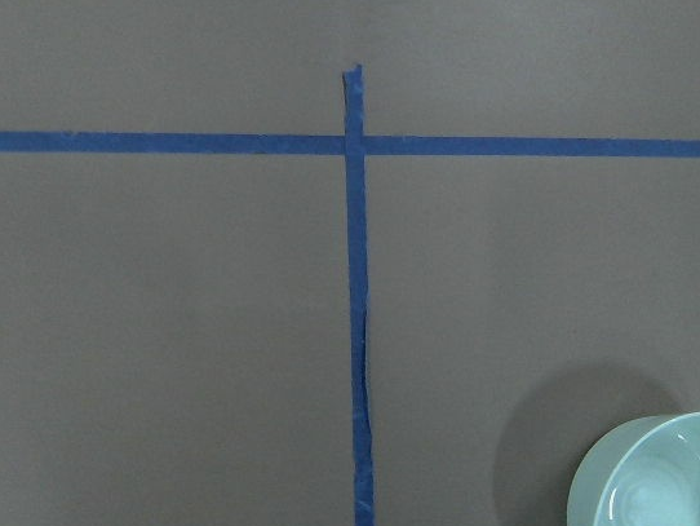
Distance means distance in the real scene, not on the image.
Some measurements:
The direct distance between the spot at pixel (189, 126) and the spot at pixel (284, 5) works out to 76 mm.
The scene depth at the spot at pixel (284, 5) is 299 mm.
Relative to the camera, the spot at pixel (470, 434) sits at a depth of 300 mm.
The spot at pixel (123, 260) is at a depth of 281 mm.
